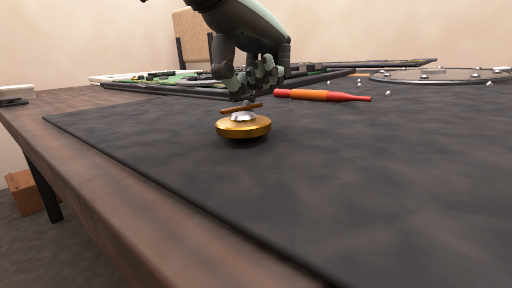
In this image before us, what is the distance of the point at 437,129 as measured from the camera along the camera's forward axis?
0.320 meters

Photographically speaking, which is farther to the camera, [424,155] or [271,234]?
[424,155]

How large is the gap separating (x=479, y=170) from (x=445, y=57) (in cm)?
189.5

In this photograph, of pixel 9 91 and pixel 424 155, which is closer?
pixel 424 155

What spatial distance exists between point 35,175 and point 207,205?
1.572 meters

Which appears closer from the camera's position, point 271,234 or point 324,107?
point 271,234

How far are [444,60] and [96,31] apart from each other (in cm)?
268.4

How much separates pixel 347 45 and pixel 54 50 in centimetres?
232.0

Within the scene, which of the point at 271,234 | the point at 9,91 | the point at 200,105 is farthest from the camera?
the point at 9,91

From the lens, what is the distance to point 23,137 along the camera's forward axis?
17.45 inches

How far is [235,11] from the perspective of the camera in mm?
247

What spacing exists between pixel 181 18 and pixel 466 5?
2.127 m

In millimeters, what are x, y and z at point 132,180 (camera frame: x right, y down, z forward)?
(-125, 37, 250)

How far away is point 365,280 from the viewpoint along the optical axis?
0.381 ft

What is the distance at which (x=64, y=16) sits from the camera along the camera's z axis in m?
1.923

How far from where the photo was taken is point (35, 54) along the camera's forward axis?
6.030 feet

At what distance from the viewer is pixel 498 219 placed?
5.95 inches

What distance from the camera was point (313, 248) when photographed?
0.137 m

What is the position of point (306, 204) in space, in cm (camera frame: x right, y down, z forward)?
(3.6, 4.3, 17.7)

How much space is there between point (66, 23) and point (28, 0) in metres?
0.236

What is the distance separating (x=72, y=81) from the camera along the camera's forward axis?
2.035 metres

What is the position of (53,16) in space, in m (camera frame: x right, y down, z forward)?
(-1.536, -0.967, 1.875)

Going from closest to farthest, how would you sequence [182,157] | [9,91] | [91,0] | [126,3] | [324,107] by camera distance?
[182,157] < [324,107] < [9,91] < [91,0] < [126,3]
